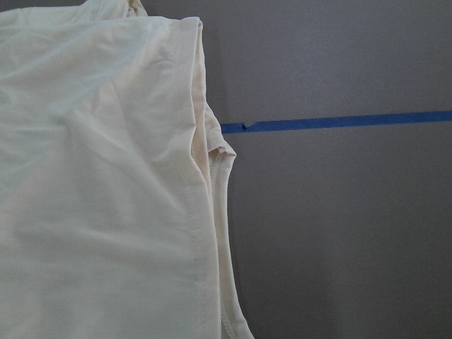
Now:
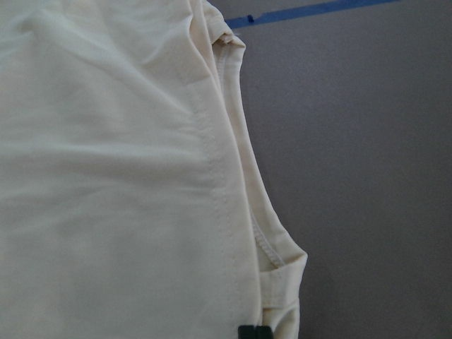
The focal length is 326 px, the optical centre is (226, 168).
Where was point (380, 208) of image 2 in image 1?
[318, 312]
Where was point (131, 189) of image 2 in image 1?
[134, 274]
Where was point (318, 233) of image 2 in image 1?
[269, 326]
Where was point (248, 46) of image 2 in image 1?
[239, 152]
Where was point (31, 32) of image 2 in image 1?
[65, 126]
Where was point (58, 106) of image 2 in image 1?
[84, 196]
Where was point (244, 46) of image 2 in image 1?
[234, 155]
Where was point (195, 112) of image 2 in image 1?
[189, 213]
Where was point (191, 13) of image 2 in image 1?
[195, 125]
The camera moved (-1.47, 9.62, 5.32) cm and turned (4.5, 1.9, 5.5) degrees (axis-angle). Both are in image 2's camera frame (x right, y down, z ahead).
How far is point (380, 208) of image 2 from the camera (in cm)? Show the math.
Same point in image 1: (318, 312)
Lens distortion: small
With the camera's turn undone = (318, 312) rotated by (-4.5, -1.9, -5.5) degrees = (325, 333)
Shift in y = 333 - 208 = 125 px
Pixels from centre = 333 - 168 = 165 px
Depth = (focal length * move down - pixels from centre * move ahead) / shift = (326 * 9.62 - 165 * 5.32) / 125 = (3136.12 - 877.8) / 125 = 2258.32 / 125 = 18.1 cm
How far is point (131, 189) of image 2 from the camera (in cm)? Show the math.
Same point in image 1: (134, 274)
Lens distortion: small
With the camera's turn undone = (134, 274) rotated by (-4.5, -1.9, -5.5) degrees = (132, 314)
Shift in y = 314 - 189 = 125 px
Pixels from centre = 314 - 168 = 146 px
Depth = (focal length * move down - pixels from centre * move ahead) / shift = (326 * 9.62 - 146 * 5.32) / 125 = (3136.12 - 776.72) / 125 = 2359.4 / 125 = 18.9 cm
